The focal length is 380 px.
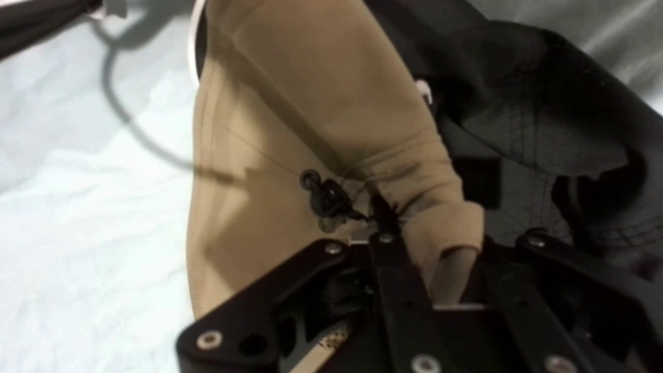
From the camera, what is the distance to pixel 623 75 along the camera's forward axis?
0.182m

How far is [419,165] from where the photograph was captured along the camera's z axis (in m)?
0.146

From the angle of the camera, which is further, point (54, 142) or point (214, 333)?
point (54, 142)

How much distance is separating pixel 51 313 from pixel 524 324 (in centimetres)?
27.7

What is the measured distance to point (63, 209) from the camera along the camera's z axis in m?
0.220

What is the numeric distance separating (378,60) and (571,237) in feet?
0.478

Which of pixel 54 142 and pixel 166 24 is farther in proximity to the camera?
pixel 54 142

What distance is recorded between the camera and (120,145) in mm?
207

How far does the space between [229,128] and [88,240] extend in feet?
0.401

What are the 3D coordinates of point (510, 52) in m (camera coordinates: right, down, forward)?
(0.080, -0.061, 0.171)

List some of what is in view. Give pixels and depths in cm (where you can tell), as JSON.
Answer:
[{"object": "hat", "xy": [311, 88], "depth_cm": 15.0}, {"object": "black cord toggle", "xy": [329, 197]}]

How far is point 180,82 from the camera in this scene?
195mm

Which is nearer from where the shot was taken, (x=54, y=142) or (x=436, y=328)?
(x=436, y=328)

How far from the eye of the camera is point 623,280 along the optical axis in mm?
105

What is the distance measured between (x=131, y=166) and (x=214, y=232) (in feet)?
0.209

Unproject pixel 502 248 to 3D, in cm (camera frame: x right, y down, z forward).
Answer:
(5.6, 2.0, 12.6)

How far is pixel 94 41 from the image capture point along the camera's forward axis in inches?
7.51

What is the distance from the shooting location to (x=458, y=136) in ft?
0.634
